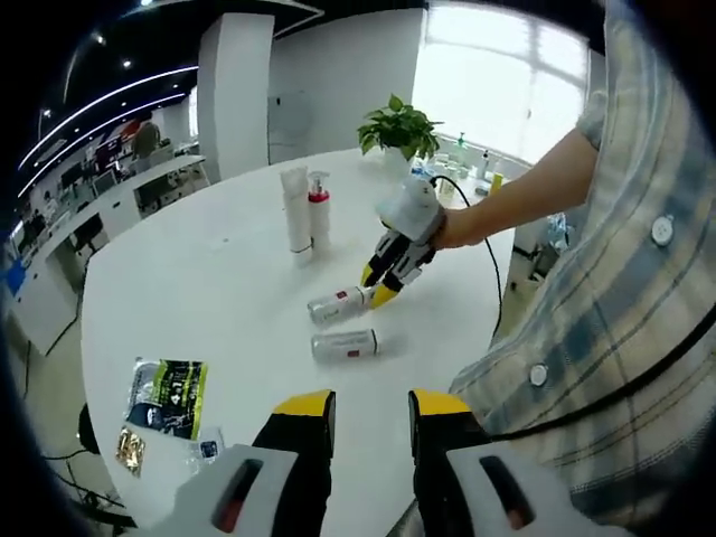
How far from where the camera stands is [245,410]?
229 mm

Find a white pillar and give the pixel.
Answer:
(234, 84)

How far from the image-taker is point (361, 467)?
19.7cm

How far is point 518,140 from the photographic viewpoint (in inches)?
63.84

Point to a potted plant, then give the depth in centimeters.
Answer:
(401, 126), 83.8 centimeters

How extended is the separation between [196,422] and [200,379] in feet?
0.21

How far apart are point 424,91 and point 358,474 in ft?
9.02

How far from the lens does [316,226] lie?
42.0cm

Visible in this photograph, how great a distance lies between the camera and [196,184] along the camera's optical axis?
2.57 meters

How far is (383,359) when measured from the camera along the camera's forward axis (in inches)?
12.07

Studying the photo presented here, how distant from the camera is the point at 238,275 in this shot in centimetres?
40.6

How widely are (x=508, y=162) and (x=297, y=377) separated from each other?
2.26 meters

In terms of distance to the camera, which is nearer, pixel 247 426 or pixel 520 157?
pixel 247 426

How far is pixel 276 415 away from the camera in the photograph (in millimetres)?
79

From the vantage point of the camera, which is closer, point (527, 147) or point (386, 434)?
point (386, 434)

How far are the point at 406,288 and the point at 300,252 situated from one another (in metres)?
0.20

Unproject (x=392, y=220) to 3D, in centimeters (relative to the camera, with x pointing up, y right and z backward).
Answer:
(7.6, 2.9, -28.2)

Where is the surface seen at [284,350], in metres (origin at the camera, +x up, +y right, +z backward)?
(-0.092, -0.114, -0.301)

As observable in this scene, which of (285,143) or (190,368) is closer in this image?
(190,368)
